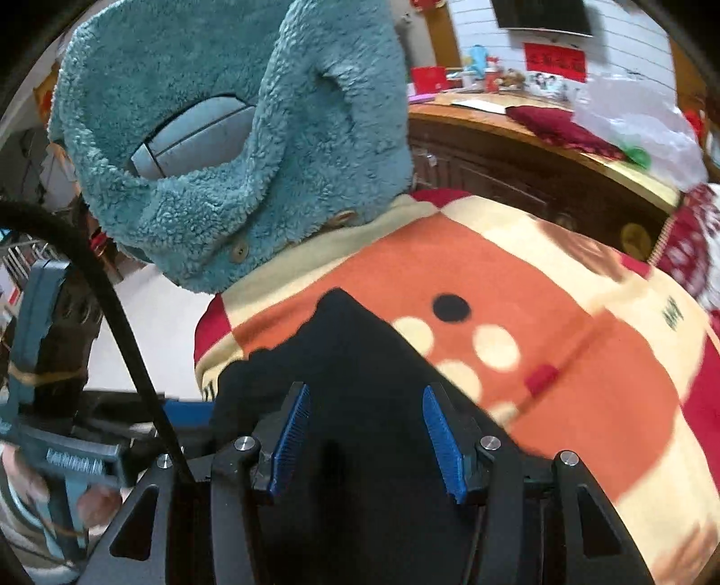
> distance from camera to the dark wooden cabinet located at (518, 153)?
513 millimetres.
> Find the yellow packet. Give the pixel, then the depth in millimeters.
I don't see a yellow packet.
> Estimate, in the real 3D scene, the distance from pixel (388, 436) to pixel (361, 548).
Looks like 65 millimetres.
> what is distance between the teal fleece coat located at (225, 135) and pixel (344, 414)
Somewhere around 325 millimetres.
